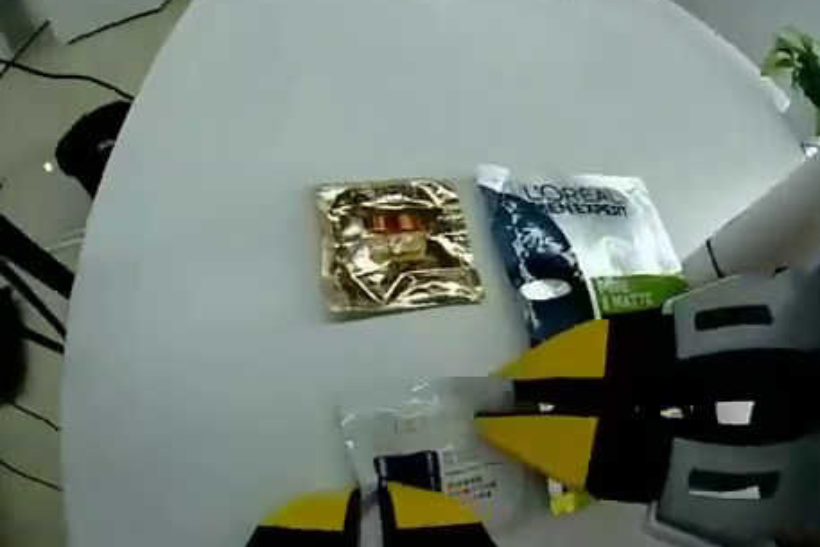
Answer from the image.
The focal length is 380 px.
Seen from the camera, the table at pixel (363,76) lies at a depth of 19.4cm.
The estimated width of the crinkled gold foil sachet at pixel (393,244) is 6.3cm.
